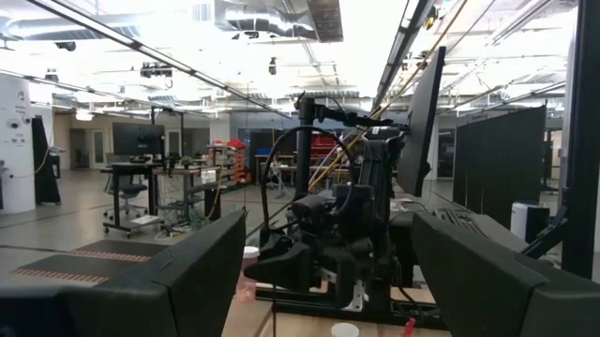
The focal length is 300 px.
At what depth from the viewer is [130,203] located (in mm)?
4283

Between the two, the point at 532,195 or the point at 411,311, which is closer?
the point at 411,311

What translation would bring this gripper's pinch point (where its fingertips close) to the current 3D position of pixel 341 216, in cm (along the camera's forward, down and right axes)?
(31.9, 4.5, 4.5)

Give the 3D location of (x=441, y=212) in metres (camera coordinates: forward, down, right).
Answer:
(1.188, 0.164, 0.543)

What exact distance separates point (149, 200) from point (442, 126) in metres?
4.521

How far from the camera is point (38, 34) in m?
3.785

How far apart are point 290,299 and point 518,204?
1395 millimetres

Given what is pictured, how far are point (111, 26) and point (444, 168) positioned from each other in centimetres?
497.4

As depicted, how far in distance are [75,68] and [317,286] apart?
6.240 meters

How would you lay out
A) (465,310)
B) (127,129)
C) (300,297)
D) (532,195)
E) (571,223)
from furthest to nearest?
(127,129), (532,195), (300,297), (571,223), (465,310)

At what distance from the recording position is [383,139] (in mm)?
605

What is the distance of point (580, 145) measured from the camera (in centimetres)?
53.3

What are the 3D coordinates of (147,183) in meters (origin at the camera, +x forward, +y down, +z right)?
(4.292, 0.169, -2.203)

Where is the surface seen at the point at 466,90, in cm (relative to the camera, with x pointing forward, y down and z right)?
(468.2, -125.7, 254.2)

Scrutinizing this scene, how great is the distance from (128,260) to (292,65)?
12.142ft

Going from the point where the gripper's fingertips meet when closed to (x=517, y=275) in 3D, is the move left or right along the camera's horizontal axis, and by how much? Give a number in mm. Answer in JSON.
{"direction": "right", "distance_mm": 34}

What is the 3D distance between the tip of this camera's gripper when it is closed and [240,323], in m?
0.322

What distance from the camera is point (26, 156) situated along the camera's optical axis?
463.5 cm

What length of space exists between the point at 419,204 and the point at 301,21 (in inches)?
122.69

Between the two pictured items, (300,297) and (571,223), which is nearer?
(571,223)

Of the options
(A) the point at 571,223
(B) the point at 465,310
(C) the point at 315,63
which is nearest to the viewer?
(B) the point at 465,310

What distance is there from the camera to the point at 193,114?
5.363 m

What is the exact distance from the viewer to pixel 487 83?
4.584 meters

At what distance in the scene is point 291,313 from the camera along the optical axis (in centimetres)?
65.5

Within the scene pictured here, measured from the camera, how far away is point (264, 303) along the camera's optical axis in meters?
0.419

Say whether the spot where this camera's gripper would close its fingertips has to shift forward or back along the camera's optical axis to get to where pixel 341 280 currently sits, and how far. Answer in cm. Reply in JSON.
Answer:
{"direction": "forward", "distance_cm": 22.1}

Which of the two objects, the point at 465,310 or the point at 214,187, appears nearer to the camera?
the point at 465,310
